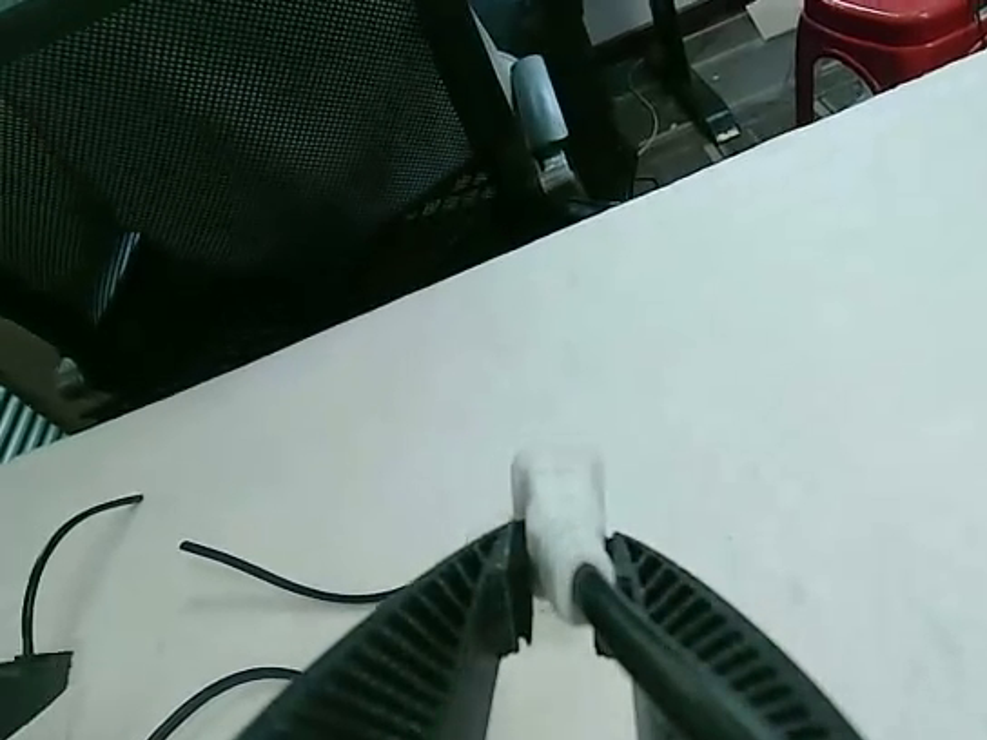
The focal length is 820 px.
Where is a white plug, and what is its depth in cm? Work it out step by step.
Position in the image: (557, 485)
Opposite edges: (527, 540), (604, 531)
Apparent size = sqrt((604 - 527)^2 + (540 - 531)^2) = 78 px
Actual size: about 1.3 cm
Depth = focal length * actual size / apparent size = 820 * 1.3 / 78 = 13.7 cm
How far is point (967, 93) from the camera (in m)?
0.378
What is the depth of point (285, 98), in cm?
47.6
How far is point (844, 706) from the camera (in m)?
0.244
